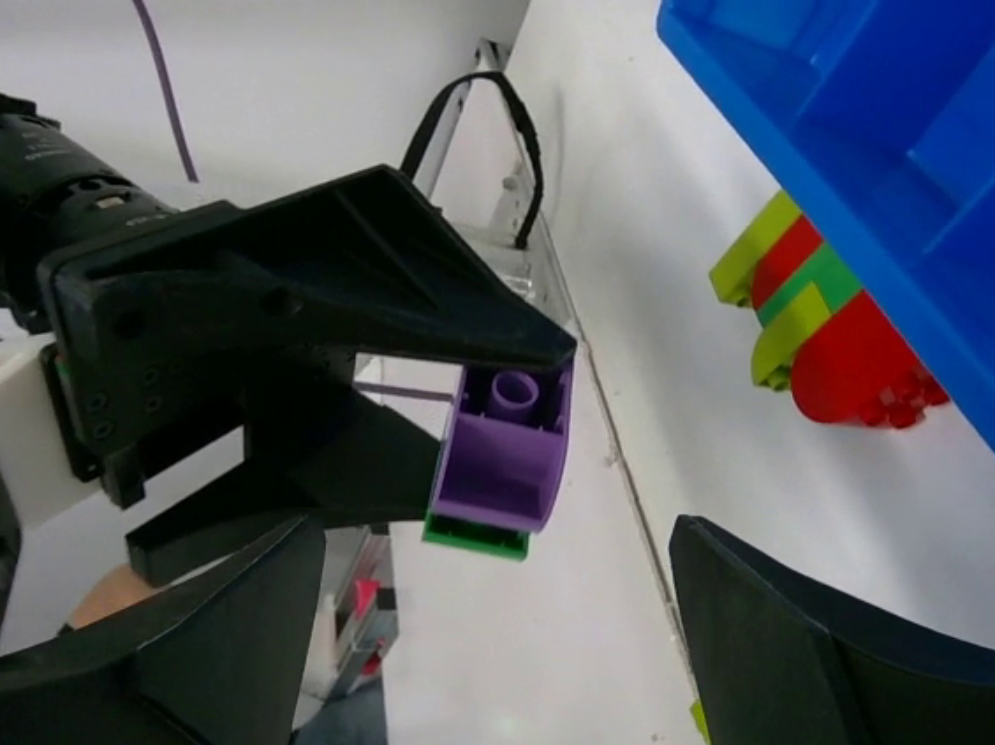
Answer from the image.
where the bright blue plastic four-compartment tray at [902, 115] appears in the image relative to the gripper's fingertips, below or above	above
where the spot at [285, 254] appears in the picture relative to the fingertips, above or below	above
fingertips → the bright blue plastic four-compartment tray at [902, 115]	230 millimetres
